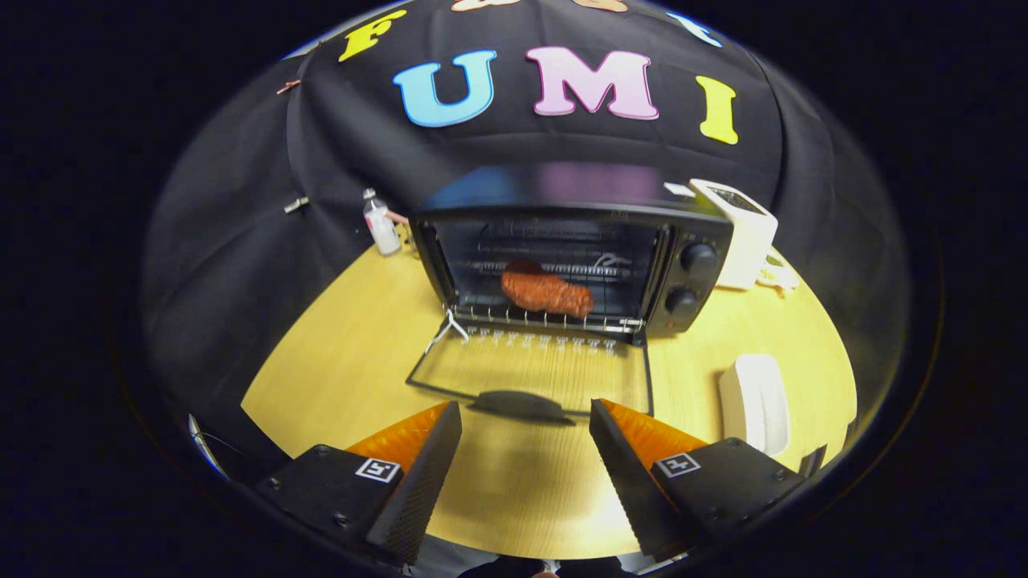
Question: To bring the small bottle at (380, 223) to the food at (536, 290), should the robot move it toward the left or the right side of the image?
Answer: right

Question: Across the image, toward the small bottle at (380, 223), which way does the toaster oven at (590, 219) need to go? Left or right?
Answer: left

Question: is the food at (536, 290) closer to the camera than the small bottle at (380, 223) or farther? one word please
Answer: closer

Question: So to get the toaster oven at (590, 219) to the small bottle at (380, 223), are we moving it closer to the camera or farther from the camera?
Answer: farther

